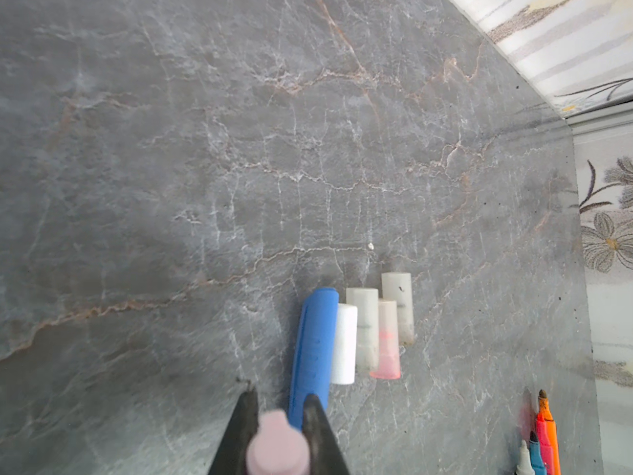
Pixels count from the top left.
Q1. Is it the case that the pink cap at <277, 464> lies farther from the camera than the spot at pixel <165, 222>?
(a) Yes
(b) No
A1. b

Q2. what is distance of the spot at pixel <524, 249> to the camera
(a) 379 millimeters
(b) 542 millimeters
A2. a

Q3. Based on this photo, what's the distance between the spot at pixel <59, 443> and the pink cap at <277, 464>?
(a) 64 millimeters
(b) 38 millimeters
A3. a

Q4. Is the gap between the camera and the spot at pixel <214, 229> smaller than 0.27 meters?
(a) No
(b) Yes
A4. b

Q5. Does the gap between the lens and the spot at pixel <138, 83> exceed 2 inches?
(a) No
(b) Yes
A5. b

